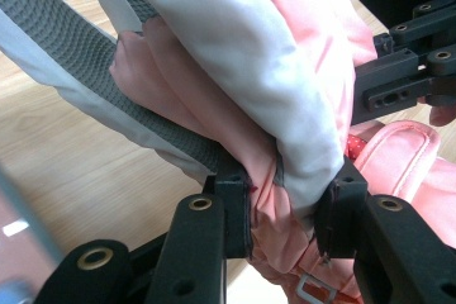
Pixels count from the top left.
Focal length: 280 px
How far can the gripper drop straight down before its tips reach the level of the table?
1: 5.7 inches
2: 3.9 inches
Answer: 1
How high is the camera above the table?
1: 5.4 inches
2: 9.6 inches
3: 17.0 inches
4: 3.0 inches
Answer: 2
